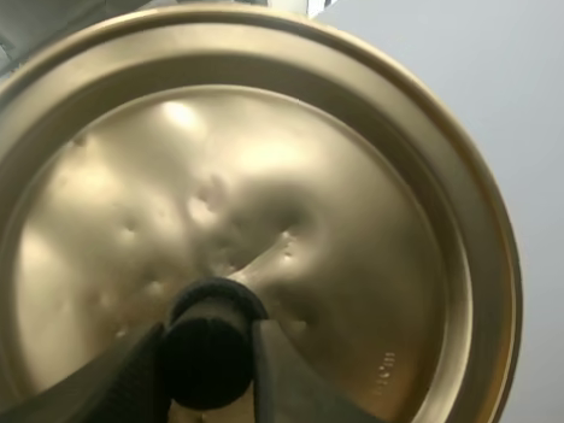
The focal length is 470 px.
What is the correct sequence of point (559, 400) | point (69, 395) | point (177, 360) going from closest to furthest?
point (69, 395) → point (177, 360) → point (559, 400)

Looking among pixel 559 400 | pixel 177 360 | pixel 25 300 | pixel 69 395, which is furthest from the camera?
pixel 559 400

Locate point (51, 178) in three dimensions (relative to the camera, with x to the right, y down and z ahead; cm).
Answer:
(-7.6, -1.1, 15.2)

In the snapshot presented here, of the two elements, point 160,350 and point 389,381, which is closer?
point 160,350

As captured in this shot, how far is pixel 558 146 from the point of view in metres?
0.378

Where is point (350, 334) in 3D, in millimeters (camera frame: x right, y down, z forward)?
(22, 41, 154)

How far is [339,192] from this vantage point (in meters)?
0.153

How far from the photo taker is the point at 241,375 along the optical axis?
113mm

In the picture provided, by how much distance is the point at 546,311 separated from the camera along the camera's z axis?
362 millimetres

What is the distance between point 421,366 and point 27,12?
7.454 feet

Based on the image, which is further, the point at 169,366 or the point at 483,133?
the point at 483,133

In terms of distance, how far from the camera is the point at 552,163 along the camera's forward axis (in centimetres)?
37.6

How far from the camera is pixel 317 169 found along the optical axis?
153 millimetres

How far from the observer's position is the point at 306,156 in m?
0.153

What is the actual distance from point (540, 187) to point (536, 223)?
0.095ft

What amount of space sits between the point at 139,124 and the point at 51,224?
0.044 m

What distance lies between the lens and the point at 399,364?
0.154 meters

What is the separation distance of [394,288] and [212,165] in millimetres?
72

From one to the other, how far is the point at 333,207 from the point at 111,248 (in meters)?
0.074

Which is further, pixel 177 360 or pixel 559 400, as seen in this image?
pixel 559 400

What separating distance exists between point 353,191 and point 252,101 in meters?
0.044

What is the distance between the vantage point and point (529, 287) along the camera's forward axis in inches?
14.41

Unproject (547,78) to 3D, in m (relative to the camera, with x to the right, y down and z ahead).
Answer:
(0.212, -0.106, 0.385)
